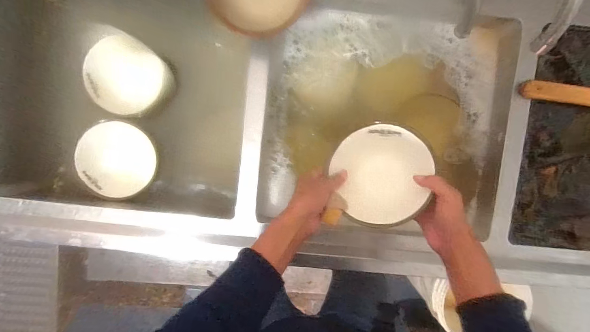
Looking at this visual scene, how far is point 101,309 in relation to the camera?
148.3 cm

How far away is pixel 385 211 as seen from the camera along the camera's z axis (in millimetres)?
537

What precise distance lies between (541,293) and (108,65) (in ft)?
5.46

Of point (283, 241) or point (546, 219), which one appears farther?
point (546, 219)

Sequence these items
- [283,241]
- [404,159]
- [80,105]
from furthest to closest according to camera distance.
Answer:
[80,105], [404,159], [283,241]

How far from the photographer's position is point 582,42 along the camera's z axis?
606mm

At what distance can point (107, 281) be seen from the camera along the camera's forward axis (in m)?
1.47

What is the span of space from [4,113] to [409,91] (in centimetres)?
89.2

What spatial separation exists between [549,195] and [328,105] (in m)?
0.50

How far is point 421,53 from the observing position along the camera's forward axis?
0.65 metres

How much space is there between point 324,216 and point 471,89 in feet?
1.58

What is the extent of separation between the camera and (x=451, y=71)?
2.178ft

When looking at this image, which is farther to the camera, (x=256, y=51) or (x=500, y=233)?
(x=500, y=233)

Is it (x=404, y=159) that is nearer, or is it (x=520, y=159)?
(x=404, y=159)

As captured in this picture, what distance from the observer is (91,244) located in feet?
1.98

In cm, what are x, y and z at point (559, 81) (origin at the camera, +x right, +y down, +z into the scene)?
(53.7, -17.2, 60.7)

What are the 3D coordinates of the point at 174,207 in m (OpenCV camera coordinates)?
(-0.297, 0.103, 0.738)

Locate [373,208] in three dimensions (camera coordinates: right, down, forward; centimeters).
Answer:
(14.2, 7.7, 54.4)

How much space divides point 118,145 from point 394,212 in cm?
67.4

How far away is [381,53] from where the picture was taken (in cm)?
67.1

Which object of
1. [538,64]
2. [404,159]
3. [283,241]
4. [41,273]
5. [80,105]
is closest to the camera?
[283,241]

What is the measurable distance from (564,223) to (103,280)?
1774mm

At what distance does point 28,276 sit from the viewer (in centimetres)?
141.7
